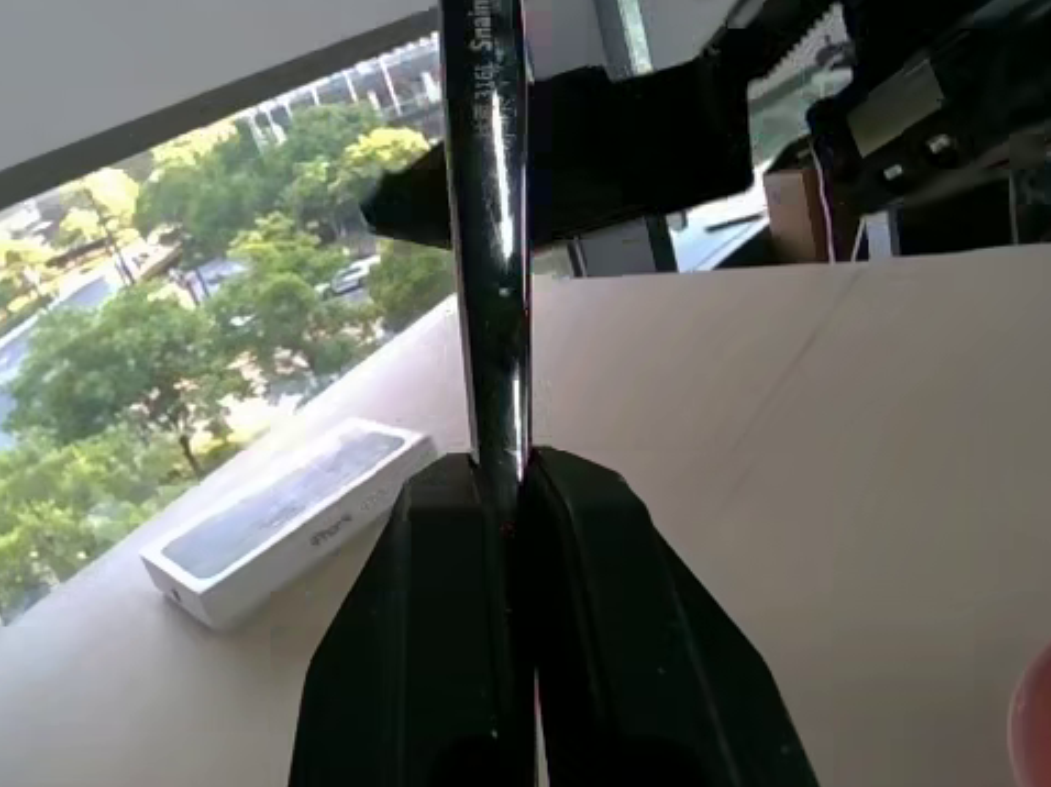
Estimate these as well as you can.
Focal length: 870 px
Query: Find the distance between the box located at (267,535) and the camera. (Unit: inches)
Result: Around 19.3 in.
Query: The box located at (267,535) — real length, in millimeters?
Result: Around 170 mm.
